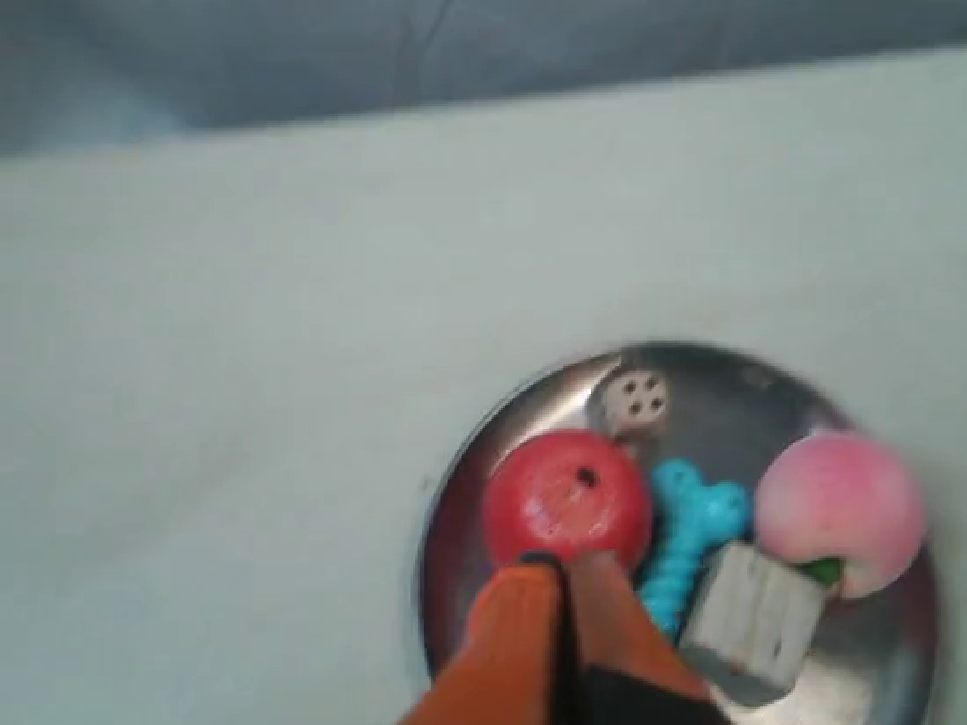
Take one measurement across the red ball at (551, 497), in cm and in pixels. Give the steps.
True size ≈ 7.9 cm
Opposite edges: (484, 495), (651, 500)
Size in the image = √((651 - 484)² + (500 - 495)²) = 167 px
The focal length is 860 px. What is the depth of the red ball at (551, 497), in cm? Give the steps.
Depth = focal length × true size / size in the image = 860 × 7.9 / 167 = 40.7 cm
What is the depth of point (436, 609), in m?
0.42
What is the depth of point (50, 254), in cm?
49.5
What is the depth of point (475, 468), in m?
0.45
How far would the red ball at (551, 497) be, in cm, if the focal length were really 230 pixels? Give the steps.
Depth = focal length × true size / size in the image = 230 × 7.9 / 167 = 10.9 cm
